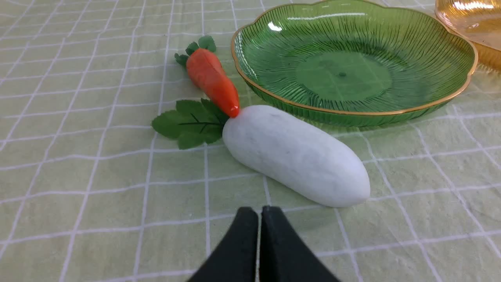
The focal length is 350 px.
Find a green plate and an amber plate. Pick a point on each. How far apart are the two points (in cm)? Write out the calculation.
Green plate: pixel (355, 63), depth ~ 42.2 cm
Amber plate: pixel (470, 17), depth ~ 46.7 cm
Offset in the image plane ~ 18.0 cm
Depth offset = 46.7 - 42.2 = 4.5 cm
Straight-line distance = sqrt(offset in the image plane**2 + depth offset**2) = sqrt(18.0**2 + 4.5**2) = 18.6 cm
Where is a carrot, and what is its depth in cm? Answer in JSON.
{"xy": [208, 75], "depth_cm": 33.1}
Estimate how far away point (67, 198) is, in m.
0.285
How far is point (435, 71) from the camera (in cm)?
38.3
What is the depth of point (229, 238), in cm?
9.3
